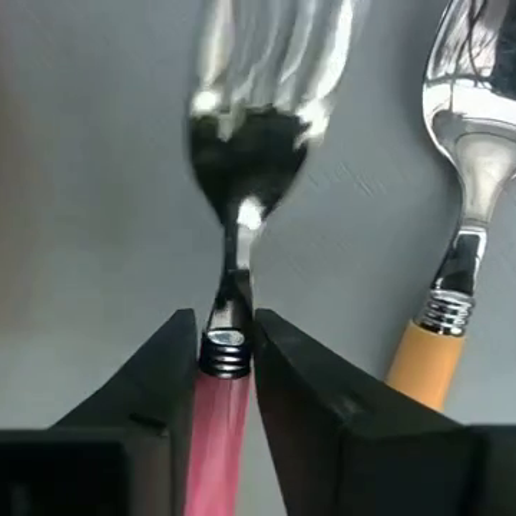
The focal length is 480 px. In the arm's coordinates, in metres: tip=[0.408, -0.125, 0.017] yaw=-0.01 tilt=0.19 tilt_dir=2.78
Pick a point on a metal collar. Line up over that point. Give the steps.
Metal collar: at (222, 349)
Spot straight below the gripper: (241, 337)
Error right in the picture ≈ -0.004 m
Error up in the picture ≈ 0.001 m
Picture right, in the arm's axes = (cos(yaw), sin(yaw)) = (cos(-0.01), sin(-0.01)) = (1.000, -0.010)
Picture up, in the arm's axes = (-sin(yaw), cos(yaw)) = (0.010, 1.000)
Move = error right * picture right + error up * picture up = -0.004 * (1.000, -0.010) + 0.001 * (0.010, 1.000) = (-0.004, 0.001) m
New position = tip + move = (0.408, -0.125) + (-0.004, 0.001) = (0.404, -0.124) m
Length of the move = sqrt((-0.004)^2 + 0.001^2) = 0.004 m
Lined up to begin with (within 0.02 m)? 0.004 < 0.02, so yes
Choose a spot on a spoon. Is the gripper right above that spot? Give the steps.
Spoon: at (502, 99)
Spot straight below the gripper: (241, 337)
Error right in the picture ≈ 0.055 m
Error up in the picture ≈ 0.053 m
Picture right, in the arm's axes = (cos(yaw), sin(yaw)) = (cos(-0.01), sin(-0.01)) = (1.000, -0.010)
Picture up, in the arm's axes = (-sin(yaw), cos(yaw)) = (0.010, 1.000)
Move = error right * picture right + error up * picture up = 0.055 * (1.000, -0.010) + 0.053 * (0.010, 1.000) = (0.056, 0.052) m
New position = tip + move = (0.408, -0.125) + (0.056, 0.052) = (0.464, -0.073) m
Length of the move = sqrt(0.056^2 + 0.052^2) = 0.076 m
Lined up (within 0.02 m)? 0.076 >= 0.02, so no
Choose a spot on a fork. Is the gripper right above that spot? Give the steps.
Fork: at (257, 99)
Spot straight below the gripper: (241, 337)
Error right in the picture ≈ 0.000 m
Error up in the picture ≈ 0.052 m
Picture right, in the arm's axes = (cos(yaw), sin(yaw)) = (cos(-0.01), sin(-0.01)) = (1.000, -0.010)
Picture up, in the arm's axes = (-sin(yaw), cos(yaw)) = (0.010, 1.000)
Move = error right * picture right + error up * picture up = 0.000 * (1.000, -0.010) + 0.052 * (0.010, 1.000) = (0.001, 0.052) m
New position = tip + move = (0.408, -0.125) + (0.001, 0.052) = (0.409, -0.073) m
Length of the move = sqrt(0.001^2 + 0.052^2) = 0.052 m
Lined up (within 0.02 m)? 0.052 >= 0.02, so no
